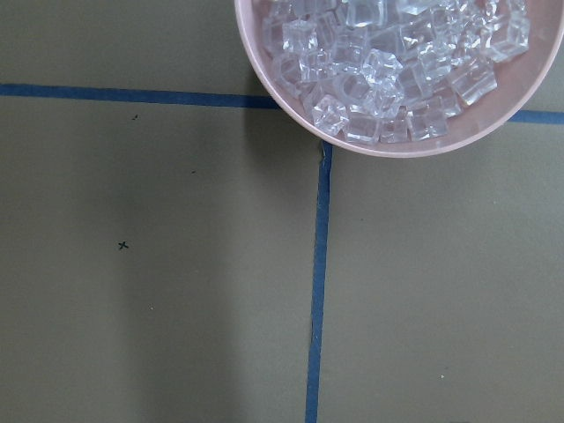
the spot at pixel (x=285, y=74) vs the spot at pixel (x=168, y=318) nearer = spot at pixel (x=285, y=74)
